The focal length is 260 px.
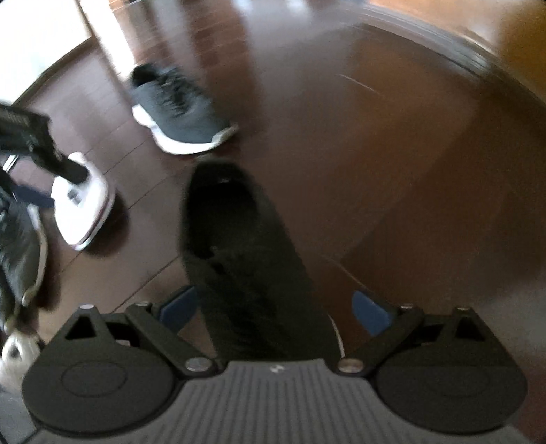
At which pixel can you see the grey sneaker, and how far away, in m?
(183, 111), 0.324 m

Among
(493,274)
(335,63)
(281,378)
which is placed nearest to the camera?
(281,378)

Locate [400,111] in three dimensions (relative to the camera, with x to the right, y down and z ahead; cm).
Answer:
(20.1, -17.9, 35.1)

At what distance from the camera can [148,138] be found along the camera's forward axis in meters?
0.37

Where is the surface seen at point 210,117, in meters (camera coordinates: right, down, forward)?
(-0.085, -0.142, 0.324)

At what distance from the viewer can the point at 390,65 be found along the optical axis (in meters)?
0.43

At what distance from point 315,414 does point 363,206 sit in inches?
10.10

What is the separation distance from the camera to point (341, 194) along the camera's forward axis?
0.934 feet

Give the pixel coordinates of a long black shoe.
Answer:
(238, 247)

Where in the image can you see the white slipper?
(83, 205)

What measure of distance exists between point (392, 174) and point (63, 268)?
1.498ft

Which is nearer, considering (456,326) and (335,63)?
(456,326)

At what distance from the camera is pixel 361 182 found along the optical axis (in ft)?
0.95

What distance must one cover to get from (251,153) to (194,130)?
0.09 metres

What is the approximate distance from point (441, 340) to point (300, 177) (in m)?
0.26

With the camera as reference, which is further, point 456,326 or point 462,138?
point 462,138

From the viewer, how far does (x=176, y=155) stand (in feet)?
1.12

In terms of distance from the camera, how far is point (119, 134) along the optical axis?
1.293 ft

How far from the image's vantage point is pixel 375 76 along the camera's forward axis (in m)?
0.41

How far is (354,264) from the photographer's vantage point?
244 millimetres
